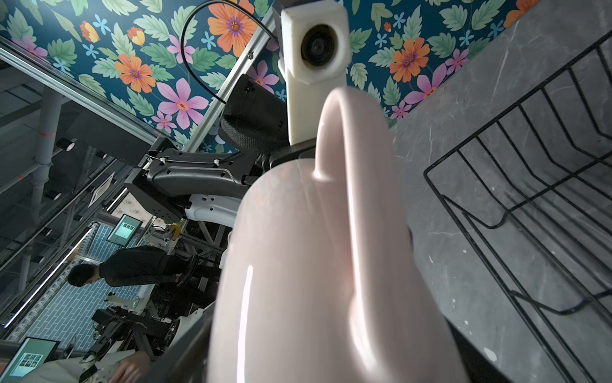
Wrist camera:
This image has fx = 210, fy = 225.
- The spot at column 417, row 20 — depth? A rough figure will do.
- 50 cm
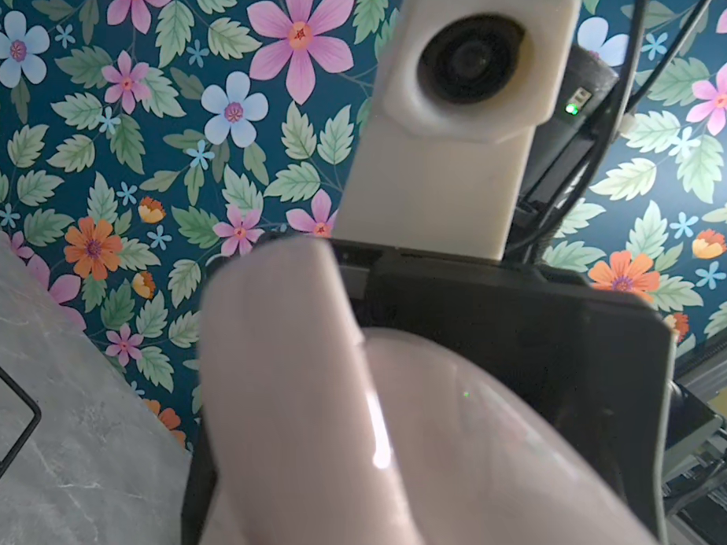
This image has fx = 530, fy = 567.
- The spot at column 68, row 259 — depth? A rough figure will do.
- 70 cm
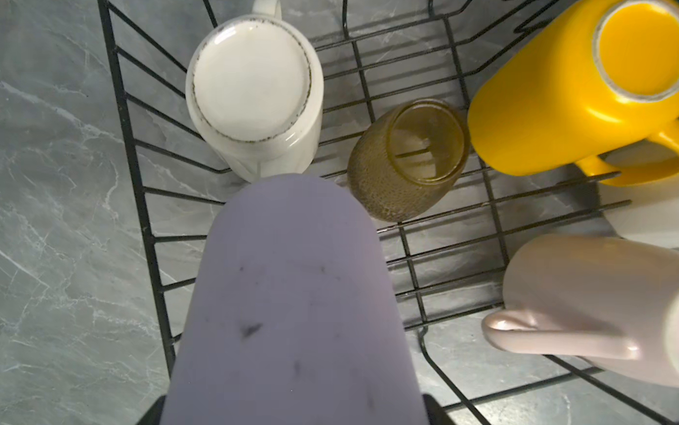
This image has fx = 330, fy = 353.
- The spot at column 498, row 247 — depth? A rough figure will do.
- 30 cm
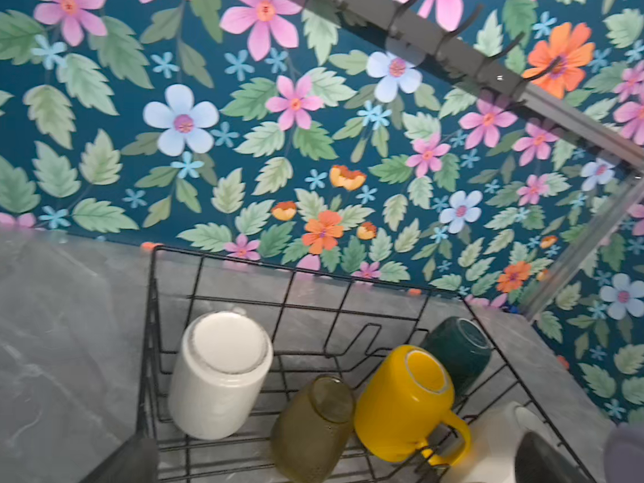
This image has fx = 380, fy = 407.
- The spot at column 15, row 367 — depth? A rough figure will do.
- 37 cm
